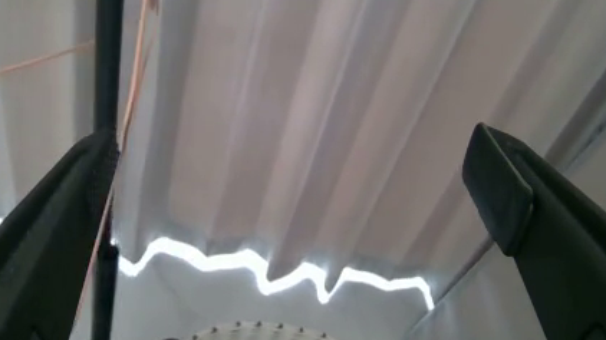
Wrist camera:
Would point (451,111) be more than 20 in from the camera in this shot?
yes
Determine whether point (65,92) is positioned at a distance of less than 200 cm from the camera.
yes
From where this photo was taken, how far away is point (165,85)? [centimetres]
103.5 cm
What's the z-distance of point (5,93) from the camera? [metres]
1.031 m
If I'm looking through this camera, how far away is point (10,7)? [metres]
0.913 m
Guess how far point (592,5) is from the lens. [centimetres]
102.3 cm
